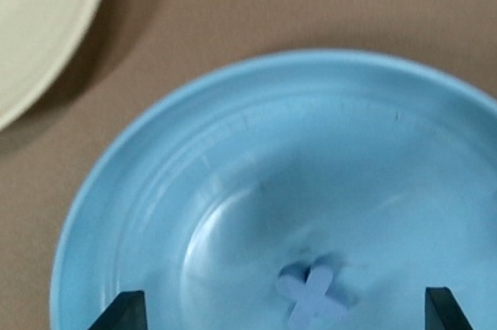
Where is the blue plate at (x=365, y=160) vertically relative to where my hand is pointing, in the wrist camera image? 1.7 inches up
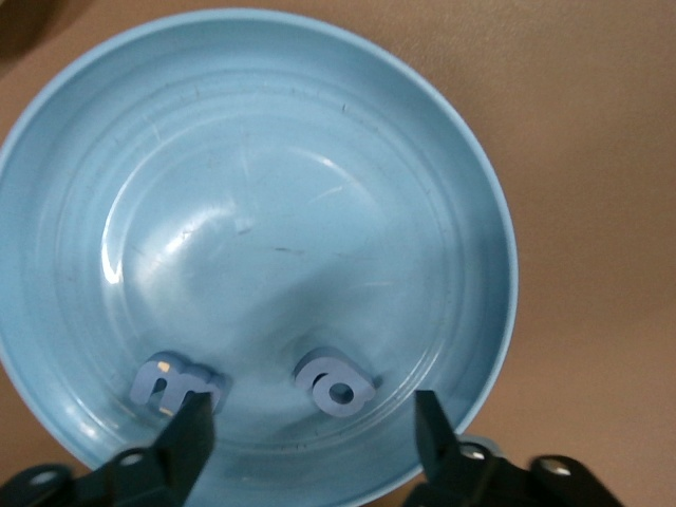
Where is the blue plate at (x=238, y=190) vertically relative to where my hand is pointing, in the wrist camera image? 3.4 inches up
